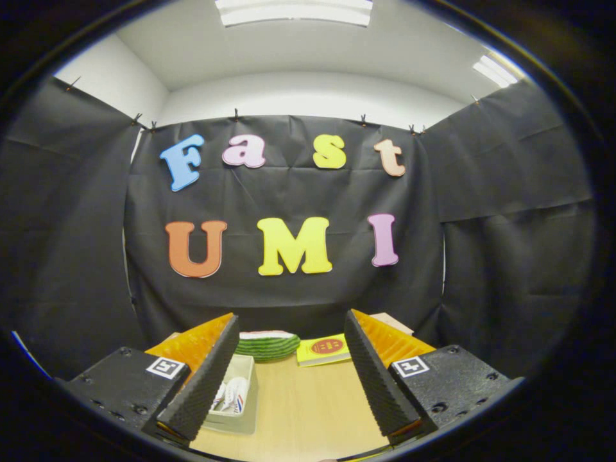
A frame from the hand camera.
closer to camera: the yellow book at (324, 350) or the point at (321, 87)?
yellow book at (324, 350)

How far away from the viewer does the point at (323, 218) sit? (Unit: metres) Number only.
1.019

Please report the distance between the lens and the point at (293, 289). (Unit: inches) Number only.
36.5

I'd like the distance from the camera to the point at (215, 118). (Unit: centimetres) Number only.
99.0

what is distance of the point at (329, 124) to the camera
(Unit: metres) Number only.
1.118

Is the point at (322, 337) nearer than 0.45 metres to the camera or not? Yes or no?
no

